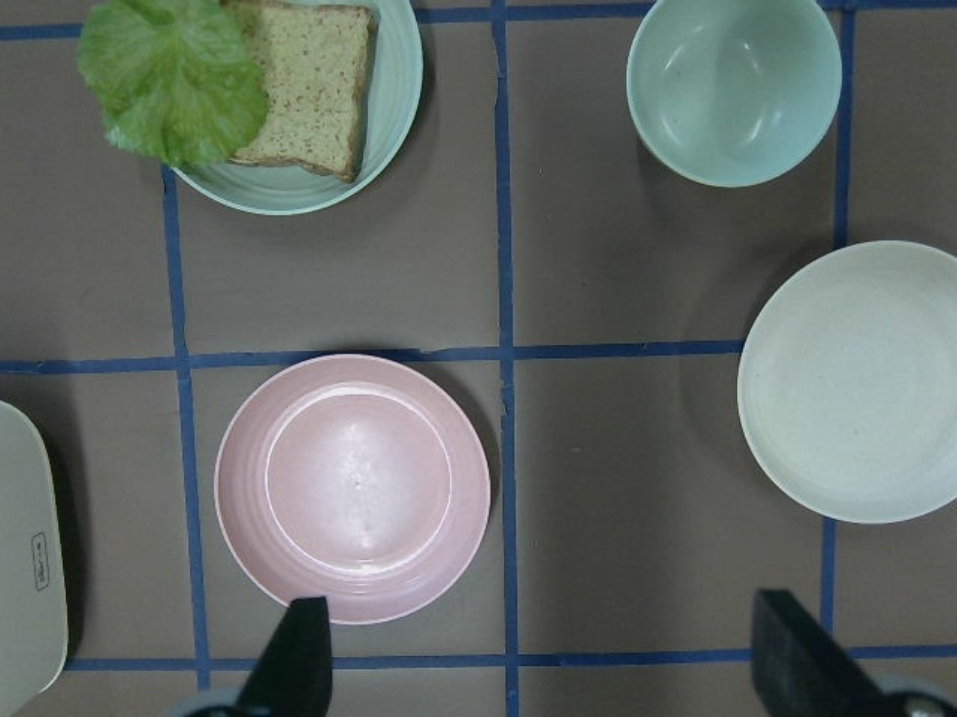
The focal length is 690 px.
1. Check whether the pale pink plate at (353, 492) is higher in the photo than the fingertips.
yes
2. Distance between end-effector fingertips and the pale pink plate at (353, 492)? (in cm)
38.6 centimetres
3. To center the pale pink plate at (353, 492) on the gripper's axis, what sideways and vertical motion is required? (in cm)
11.1 centimetres to the left; 8.1 centimetres down
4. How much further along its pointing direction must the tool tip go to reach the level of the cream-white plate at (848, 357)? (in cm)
34.5 centimetres
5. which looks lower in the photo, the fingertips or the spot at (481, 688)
the spot at (481, 688)
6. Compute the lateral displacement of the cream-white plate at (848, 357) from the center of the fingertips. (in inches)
10.0 inches to the right
